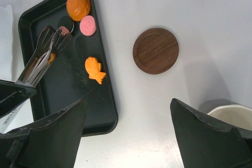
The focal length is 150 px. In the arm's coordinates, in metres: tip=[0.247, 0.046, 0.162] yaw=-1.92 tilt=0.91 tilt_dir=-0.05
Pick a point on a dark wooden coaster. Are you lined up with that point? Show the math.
Dark wooden coaster: at (155, 50)
Spot straight below the gripper: (157, 90)
Error right in the picture: about -0.004 m
Error up in the picture: about 0.076 m
Picture right, in the arm's axes = (cos(yaw), sin(yaw)) = (cos(-1.92), sin(-1.92)) = (-0.342, -0.940)
Picture up, in the arm's axes = (-sin(yaw), cos(yaw)) = (0.940, -0.342)
Move = error right * picture right + error up * picture up = -0.004 * (-0.342, -0.940) + 0.076 * (0.940, -0.342) = (0.073, -0.022) m
New position = tip + move = (0.247, 0.046) + (0.073, -0.022) = (0.320, 0.024) m
Length of the move = sqrt(0.073^2 + (-0.022)^2) = 0.076 m
Lined up (within 0.02 m)? 0.076 >= 0.02, so no
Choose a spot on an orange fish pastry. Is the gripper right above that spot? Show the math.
Orange fish pastry: at (95, 69)
Spot straight below the gripper: (157, 90)
Error right in the picture: about -0.133 m
Error up in the picture: about 0.042 m
Picture right, in the arm's axes = (cos(yaw), sin(yaw)) = (cos(-1.92), sin(-1.92)) = (-0.342, -0.940)
Picture up, in the arm's axes = (-sin(yaw), cos(yaw)) = (0.940, -0.342)
Move = error right * picture right + error up * picture up = -0.133 * (-0.342, -0.940) + 0.042 * (0.940, -0.342) = (0.085, 0.111) m
New position = tip + move = (0.247, 0.046) + (0.085, 0.111) = (0.332, 0.157) m
Length of the move = sqrt(0.085^2 + 0.111^2) = 0.140 m
Lined up (within 0.02 m)? 0.140 >= 0.02, so no
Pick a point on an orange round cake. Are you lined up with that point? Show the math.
Orange round cake: at (78, 8)
Spot straight below the gripper: (157, 90)
Error right in the picture: about -0.172 m
Error up in the picture: about 0.178 m
Picture right, in the arm's axes = (cos(yaw), sin(yaw)) = (cos(-1.92), sin(-1.92)) = (-0.342, -0.940)
Picture up, in the arm's axes = (-sin(yaw), cos(yaw)) = (0.940, -0.342)
Move = error right * picture right + error up * picture up = -0.172 * (-0.342, -0.940) + 0.178 * (0.940, -0.342) = (0.226, 0.101) m
New position = tip + move = (0.247, 0.046) + (0.226, 0.101) = (0.473, 0.147) m
Length of the move = sqrt(0.226^2 + 0.101^2) = 0.248 m
Lined up (within 0.02 m)? 0.248 >= 0.02, so no
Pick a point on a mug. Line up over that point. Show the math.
Mug: at (243, 117)
Spot straight below the gripper: (157, 90)
Error right in the picture: about 0.139 m
Error up in the picture: about -0.040 m
Picture right, in the arm's axes = (cos(yaw), sin(yaw)) = (cos(-1.92), sin(-1.92)) = (-0.342, -0.940)
Picture up, in the arm's axes = (-sin(yaw), cos(yaw)) = (0.940, -0.342)
Move = error right * picture right + error up * picture up = 0.139 * (-0.342, -0.940) + (-0.040) * (0.940, -0.342) = (-0.085, -0.117) m
New position = tip + move = (0.247, 0.046) + (-0.085, -0.117) = (0.162, -0.071) m
Length of the move = sqrt((-0.085)^2 + (-0.117)^2) = 0.145 m
Lined up before moving (within 0.02 m)? 0.145 >= 0.02, so no
